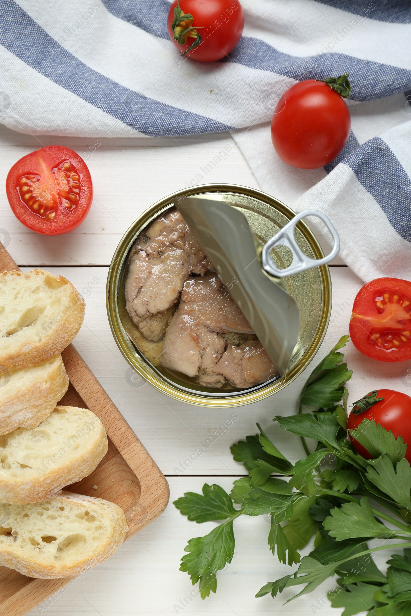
(1) To grasp the cherry tomato with green stem near (311, 122), what opening width is needed?
Solution: 1.3in
(2) To grasp the open tin can, what opening width is needed?
Solution: 3.5in
(3) To grasp the piece of cod liver near (161, 271), what opening width is needed?
Solution: 1.2in
(4) What's the length of the vector from the pull tab ring near (295, 249) to the piece of cod liver near (161, 271)?
Solution: 2.5in
